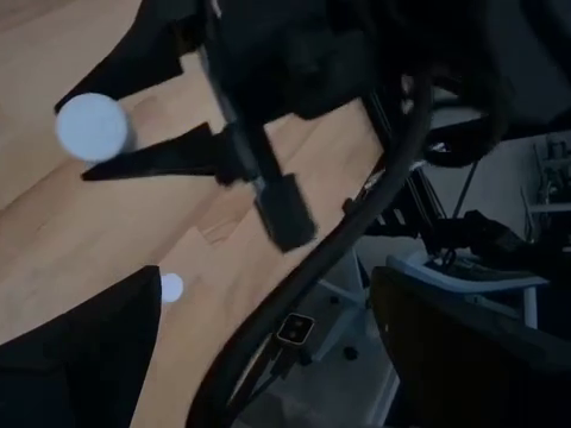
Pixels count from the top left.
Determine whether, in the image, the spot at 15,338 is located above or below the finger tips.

below

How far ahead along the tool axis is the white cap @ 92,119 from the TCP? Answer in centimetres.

9.6cm

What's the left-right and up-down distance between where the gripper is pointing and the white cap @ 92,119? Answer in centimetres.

8.1cm left, then 3.6cm up

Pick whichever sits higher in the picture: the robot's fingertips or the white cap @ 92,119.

the white cap @ 92,119

